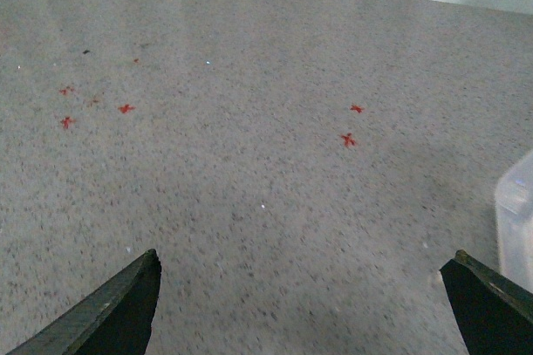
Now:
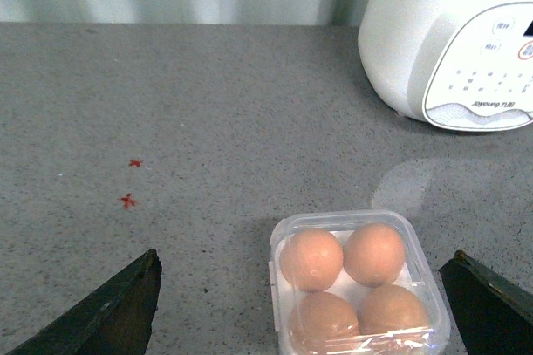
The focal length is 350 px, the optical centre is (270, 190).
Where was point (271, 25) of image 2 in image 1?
[506, 11]
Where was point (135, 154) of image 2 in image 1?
[356, 101]
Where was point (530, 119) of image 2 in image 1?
out of view
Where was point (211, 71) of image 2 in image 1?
[436, 43]
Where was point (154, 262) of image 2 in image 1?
on the gripper
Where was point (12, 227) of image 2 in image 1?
[245, 133]
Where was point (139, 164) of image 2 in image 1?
[360, 110]
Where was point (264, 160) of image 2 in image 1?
[495, 139]
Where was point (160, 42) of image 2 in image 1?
[383, 9]
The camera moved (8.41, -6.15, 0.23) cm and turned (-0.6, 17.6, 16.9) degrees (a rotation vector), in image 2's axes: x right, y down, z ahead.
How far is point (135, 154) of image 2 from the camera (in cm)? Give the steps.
In image 1: (356, 101)
Lens distortion: small
With the camera's turn undone = (356, 101) rotated by (0.6, -17.6, -16.9) degrees = (219, 93)
Disparity in x = 219 - 135 = 84 px
Pixels from centre = 219 - 270 = -51 px
Depth = (focal length * move right - pixels from centre * move ahead) / disparity = (350 * 8.41 - (-51) * 0.23) / 84 = (2943.5 - (-11.73)) / 84 = 2955.23 / 84 = 35.2 cm
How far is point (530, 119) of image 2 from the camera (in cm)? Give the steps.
In image 1: out of view, so can't triangulate
Estimated depth ≈ 37.4 cm
